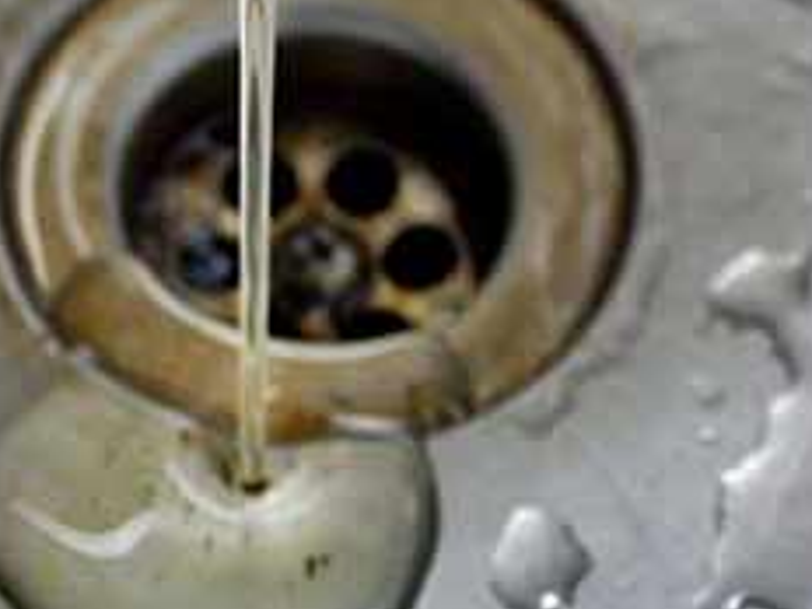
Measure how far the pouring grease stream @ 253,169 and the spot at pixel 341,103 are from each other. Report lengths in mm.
roughly 59mm
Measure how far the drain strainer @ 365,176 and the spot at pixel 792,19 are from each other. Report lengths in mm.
roughly 55mm
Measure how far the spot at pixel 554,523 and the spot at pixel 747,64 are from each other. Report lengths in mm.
roughly 67mm
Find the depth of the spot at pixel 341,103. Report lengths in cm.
roughly 47.6cm
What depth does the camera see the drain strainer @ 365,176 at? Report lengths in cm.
roughly 47.4cm
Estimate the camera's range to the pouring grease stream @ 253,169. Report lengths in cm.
roughly 41.8cm
